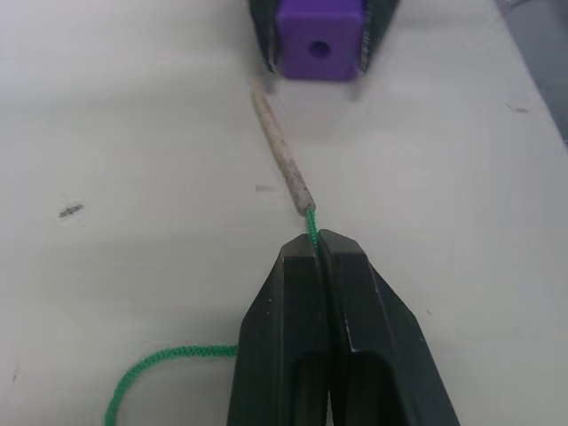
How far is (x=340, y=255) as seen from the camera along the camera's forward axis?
7.5cm

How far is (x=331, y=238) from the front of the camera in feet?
0.283

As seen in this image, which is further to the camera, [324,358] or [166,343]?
[166,343]

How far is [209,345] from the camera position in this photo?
0.093 metres

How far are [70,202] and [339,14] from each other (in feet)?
0.358

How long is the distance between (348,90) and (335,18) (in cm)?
2.9

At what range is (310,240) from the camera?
88 millimetres

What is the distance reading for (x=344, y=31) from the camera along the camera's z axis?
0.381 ft

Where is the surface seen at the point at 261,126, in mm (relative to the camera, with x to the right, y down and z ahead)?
(-8, -31, 128)

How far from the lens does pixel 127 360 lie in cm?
9.3

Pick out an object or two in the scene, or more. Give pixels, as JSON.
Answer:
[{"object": "lace", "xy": [173, 354]}]

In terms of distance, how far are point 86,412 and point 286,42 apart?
4.98 inches

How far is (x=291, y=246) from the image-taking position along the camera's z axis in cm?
8.6

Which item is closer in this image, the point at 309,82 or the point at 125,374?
the point at 125,374

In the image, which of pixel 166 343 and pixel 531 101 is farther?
pixel 531 101

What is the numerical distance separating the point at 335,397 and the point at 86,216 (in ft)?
0.315

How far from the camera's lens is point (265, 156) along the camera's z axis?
12.1 cm

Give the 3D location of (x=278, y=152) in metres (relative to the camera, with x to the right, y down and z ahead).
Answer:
(-0.002, -0.021, 0.120)
